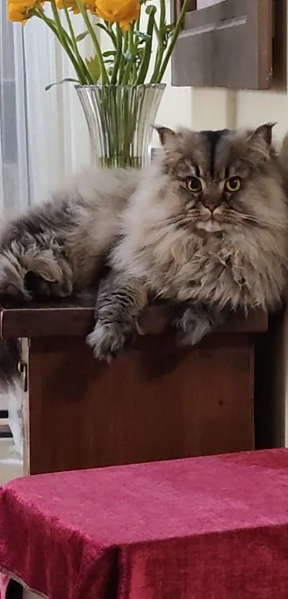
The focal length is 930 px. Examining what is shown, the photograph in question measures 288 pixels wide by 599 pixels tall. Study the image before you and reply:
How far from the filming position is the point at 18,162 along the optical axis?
270 cm

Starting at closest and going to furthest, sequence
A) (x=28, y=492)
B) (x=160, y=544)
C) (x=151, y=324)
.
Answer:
(x=160, y=544)
(x=28, y=492)
(x=151, y=324)

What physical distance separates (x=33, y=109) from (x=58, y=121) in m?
0.08

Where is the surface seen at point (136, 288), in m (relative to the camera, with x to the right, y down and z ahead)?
(-0.01, -0.02, 1.40)

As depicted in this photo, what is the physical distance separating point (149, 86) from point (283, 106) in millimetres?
391

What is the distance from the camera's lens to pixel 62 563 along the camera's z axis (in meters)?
1.03

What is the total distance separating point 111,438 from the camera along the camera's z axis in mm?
1445

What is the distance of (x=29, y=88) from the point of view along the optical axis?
2645mm

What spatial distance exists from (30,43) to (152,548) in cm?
196

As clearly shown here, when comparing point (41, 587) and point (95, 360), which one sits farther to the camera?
point (95, 360)

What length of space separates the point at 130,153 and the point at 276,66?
43cm

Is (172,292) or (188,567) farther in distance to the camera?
(172,292)

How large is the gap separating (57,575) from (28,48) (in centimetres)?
190

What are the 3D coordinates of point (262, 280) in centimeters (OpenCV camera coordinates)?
(18, -3, 140)

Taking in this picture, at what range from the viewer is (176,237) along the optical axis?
55.3 inches

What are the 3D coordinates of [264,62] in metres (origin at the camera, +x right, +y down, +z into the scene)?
(0.19, -0.37, 1.45)

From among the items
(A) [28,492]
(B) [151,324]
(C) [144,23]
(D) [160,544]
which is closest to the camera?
(D) [160,544]

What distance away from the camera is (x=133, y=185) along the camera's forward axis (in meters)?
1.59

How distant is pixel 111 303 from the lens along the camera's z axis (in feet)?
4.49

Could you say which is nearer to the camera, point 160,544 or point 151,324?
point 160,544

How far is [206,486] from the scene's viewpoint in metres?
1.14

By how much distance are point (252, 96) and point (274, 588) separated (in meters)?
0.95

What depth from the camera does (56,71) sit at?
2645 mm
